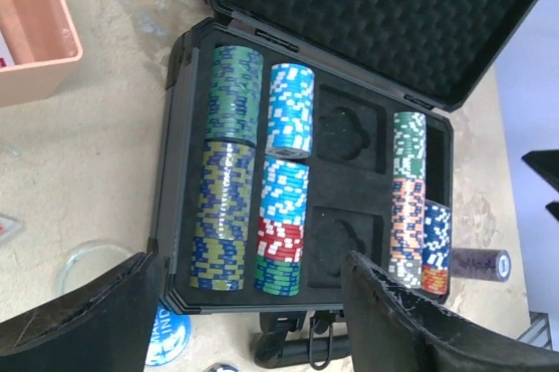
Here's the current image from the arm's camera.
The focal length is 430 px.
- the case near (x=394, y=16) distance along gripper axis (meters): 0.309
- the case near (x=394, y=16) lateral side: right
